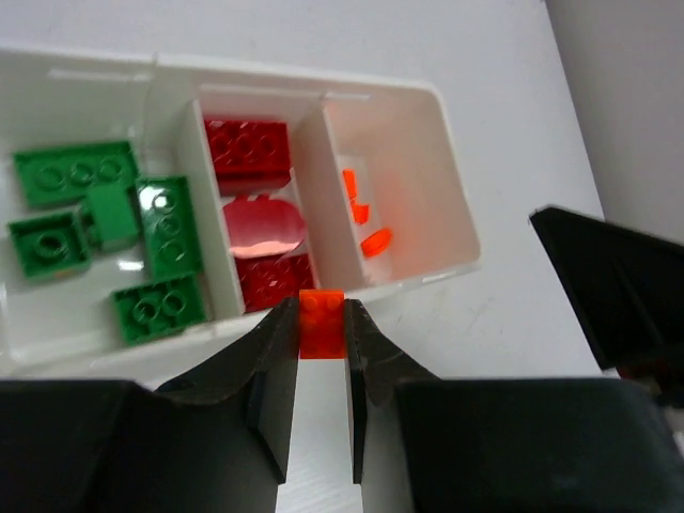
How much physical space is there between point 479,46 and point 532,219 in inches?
15.82

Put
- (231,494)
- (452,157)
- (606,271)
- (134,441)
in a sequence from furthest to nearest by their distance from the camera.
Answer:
(452,157), (606,271), (231,494), (134,441)

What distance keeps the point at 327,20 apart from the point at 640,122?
1.555ft

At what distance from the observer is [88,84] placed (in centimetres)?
20.3

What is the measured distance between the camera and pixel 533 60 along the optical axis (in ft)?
1.904

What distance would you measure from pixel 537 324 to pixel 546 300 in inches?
1.43

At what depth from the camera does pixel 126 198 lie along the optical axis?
0.781 ft

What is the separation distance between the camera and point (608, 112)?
61.5cm

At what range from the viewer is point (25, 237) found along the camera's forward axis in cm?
21.9

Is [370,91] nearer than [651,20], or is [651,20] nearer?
[370,91]

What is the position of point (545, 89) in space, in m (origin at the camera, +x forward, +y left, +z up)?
(0.582, -0.283, 0.243)

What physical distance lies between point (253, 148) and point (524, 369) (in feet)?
1.158

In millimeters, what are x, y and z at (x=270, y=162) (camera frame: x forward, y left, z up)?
(280, 49, 67)

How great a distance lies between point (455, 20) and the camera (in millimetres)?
501

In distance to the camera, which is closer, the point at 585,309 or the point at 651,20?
the point at 585,309

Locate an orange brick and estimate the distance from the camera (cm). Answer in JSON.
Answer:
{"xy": [321, 312], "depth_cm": 14.5}

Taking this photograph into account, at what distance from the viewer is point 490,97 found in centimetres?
50.5

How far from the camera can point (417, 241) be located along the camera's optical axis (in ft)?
1.120
